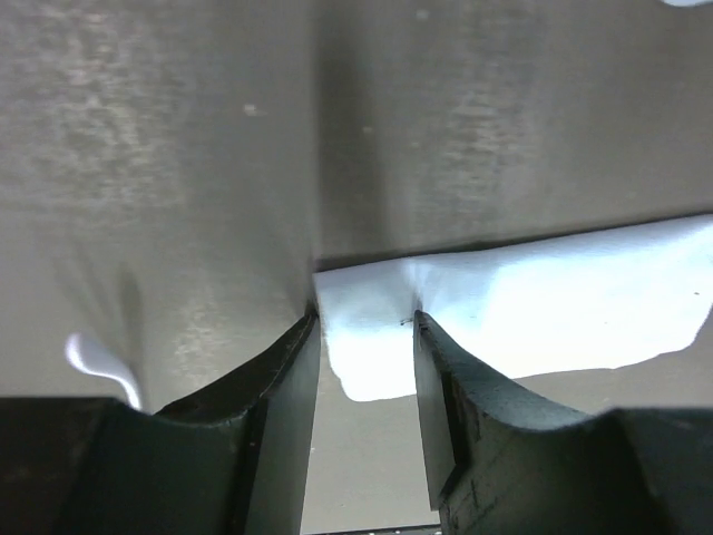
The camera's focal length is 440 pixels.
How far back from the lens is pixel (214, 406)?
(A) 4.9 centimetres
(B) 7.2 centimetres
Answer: B
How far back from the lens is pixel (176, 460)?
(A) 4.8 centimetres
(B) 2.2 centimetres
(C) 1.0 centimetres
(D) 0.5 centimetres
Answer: A
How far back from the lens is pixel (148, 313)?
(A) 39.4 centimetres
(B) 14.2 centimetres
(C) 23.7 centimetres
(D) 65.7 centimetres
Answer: B
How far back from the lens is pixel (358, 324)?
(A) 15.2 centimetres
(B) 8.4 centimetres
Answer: A
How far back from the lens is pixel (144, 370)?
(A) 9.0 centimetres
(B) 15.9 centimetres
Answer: B
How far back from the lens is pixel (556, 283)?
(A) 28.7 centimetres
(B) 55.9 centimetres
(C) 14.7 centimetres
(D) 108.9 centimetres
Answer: C
